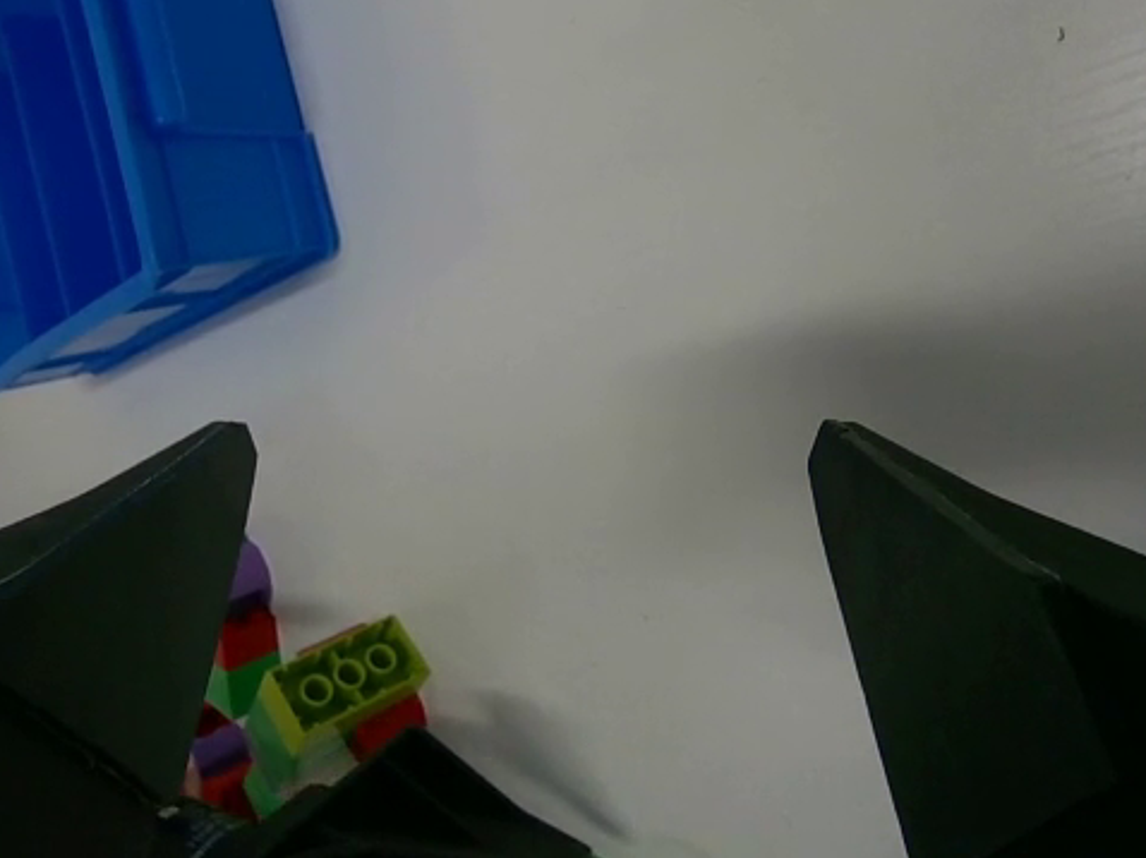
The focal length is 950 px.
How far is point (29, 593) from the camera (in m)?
0.09
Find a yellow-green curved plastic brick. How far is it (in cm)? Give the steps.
Position in the image: (372, 667)
Edges: (268, 721), (416, 647)
Size in pixels = √((416 - 268)² + (721 - 647)²) = 165 px
True size ≈ 6.7 cm
Distance = focal length × true size / size in pixels = 950 × 6.7 / 165 = 38.6 cm
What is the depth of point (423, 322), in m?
0.37
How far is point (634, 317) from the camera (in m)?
0.29
